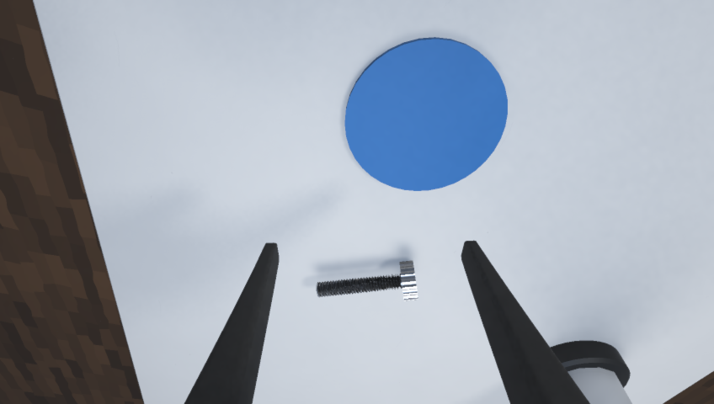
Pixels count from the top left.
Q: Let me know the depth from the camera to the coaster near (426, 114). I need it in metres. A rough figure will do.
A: about 0.20 metres
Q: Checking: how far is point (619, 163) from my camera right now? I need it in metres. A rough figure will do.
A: about 0.22 metres
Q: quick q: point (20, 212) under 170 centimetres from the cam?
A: yes
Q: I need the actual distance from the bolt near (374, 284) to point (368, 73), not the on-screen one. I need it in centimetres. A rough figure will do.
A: about 15 centimetres
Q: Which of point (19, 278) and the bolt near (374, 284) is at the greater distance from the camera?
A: point (19, 278)
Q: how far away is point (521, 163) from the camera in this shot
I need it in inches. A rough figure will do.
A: about 9 inches
